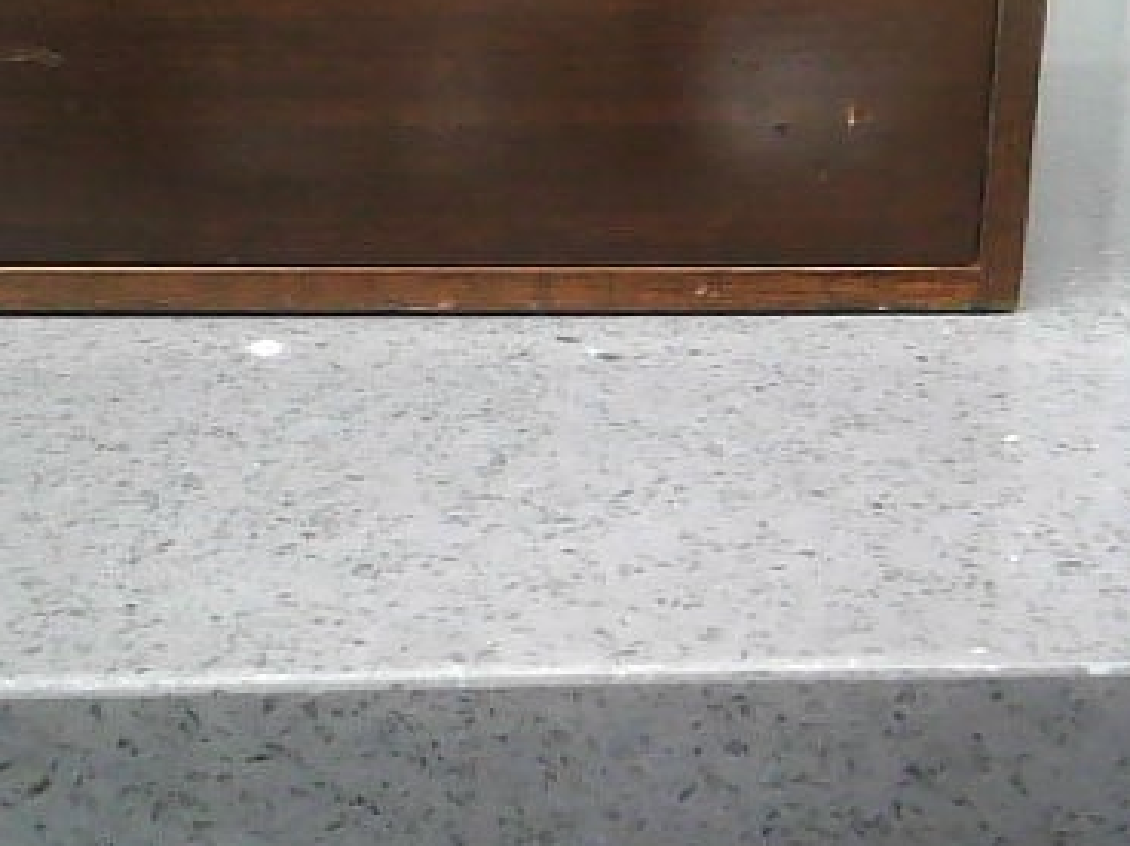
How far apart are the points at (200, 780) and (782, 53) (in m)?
0.24
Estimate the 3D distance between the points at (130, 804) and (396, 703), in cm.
5.1
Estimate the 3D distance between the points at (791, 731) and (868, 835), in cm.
2.7
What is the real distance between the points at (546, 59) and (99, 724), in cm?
21.4
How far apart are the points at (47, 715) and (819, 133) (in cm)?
24.3
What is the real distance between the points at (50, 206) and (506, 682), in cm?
23.5
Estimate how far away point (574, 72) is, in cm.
39.6
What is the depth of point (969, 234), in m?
0.41
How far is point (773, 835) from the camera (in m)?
0.27
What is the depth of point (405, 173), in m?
0.41
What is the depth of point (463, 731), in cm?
26.0
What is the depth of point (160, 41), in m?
0.39
